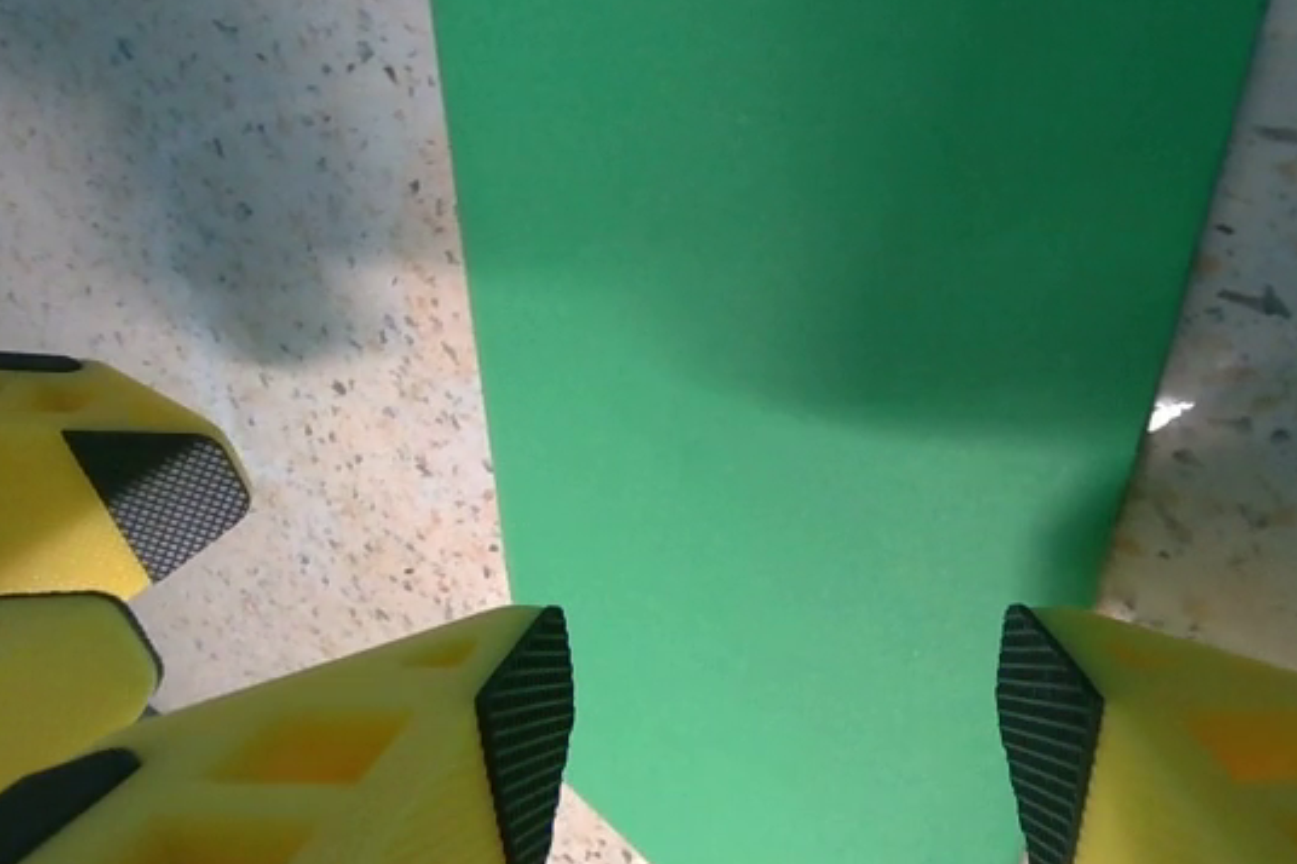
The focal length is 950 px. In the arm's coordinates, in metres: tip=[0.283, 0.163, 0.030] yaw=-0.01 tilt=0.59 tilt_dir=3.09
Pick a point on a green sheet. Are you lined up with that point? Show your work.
Green sheet: pixel (845, 18)
Where the gripper would land: (895, 525)
Offset right in the picture ≈ -0.008 m
Offset up in the picture ≈ 0.057 m
Picture right, in the arm's axes = (cos(yaw), sin(yaw)) = (cos(-0.01), sin(-0.01)) = (1.000, -0.010)
Picture up, in the arm's axes = (-sin(yaw), cos(yaw)) = (0.010, 1.000)
Move = offset right × picture right + offset up × picture up = -0.008 × (1.000, -0.010) + 0.057 × (0.010, 1.000) = (-0.007, 0.057) m
Goal = tip + move = (0.283, 0.163) + (-0.007, 0.057) = (0.276, 0.220) m
Distance to move = √((-0.007)² + 0.057²) = 0.057 m
Lined up (within 0.02 m)? 0.057 ≥ 0.02, so no
